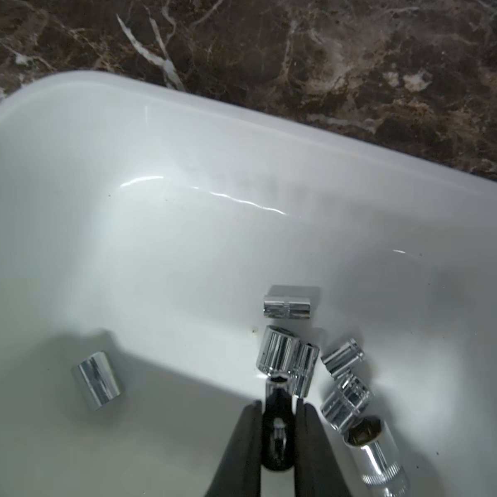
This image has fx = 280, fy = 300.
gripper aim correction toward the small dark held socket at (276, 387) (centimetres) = left 0.0 and up 0.5
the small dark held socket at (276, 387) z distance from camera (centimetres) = 9.8
